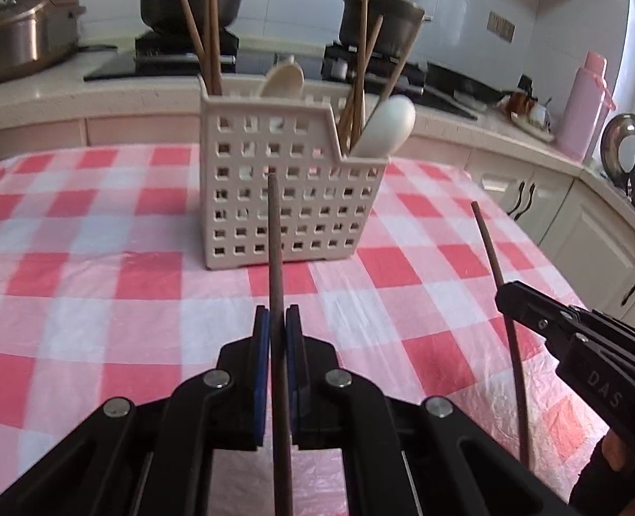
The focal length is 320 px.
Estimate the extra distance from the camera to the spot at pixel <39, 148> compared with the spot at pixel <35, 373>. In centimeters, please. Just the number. 20.1
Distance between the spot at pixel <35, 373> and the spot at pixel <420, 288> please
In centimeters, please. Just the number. 33.8
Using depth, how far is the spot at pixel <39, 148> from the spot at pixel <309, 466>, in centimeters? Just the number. 55.7
